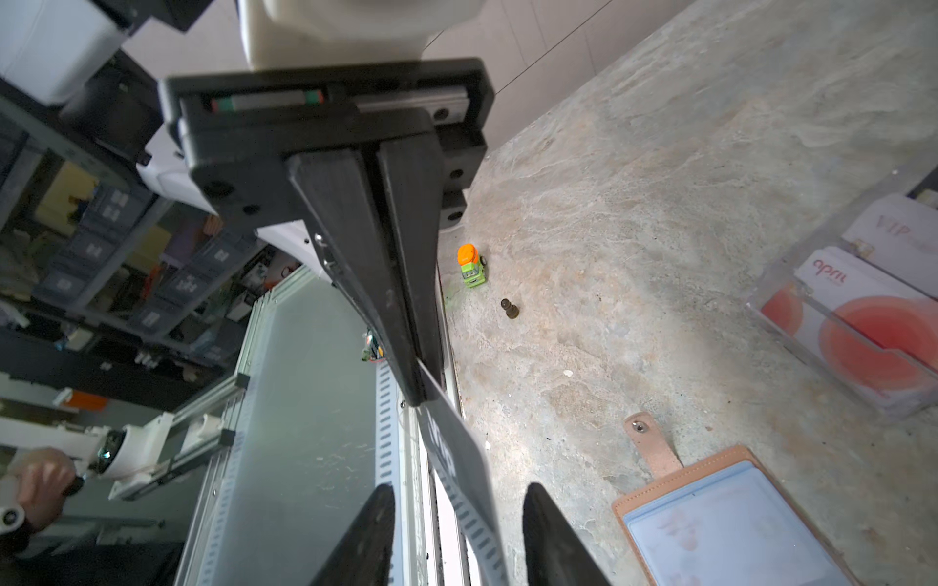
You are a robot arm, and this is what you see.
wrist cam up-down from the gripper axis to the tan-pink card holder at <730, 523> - 13.6 cm down
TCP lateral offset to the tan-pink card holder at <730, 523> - 19.0 cm right
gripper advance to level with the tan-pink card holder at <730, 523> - 8.2 cm
